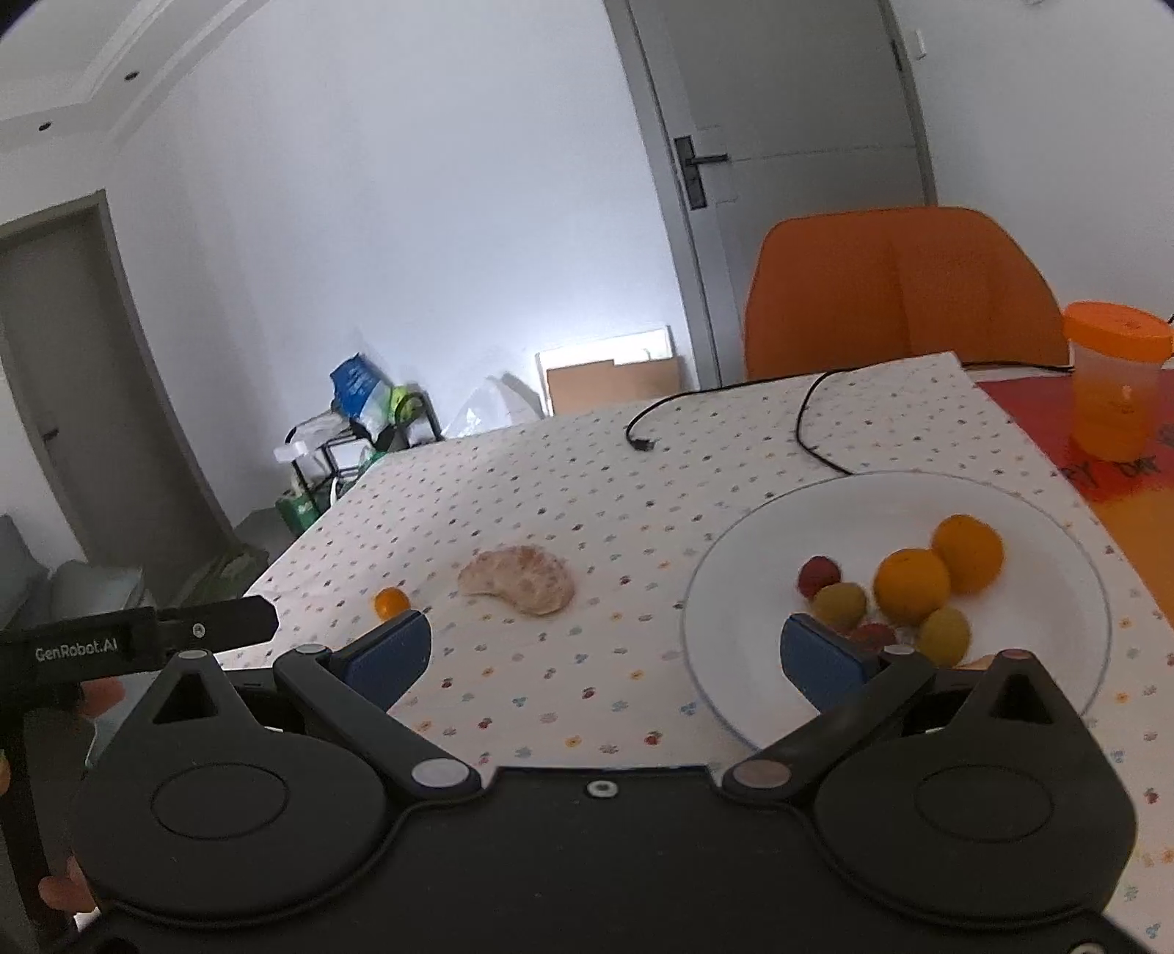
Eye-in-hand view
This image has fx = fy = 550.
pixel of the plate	(1037, 587)
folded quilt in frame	No.
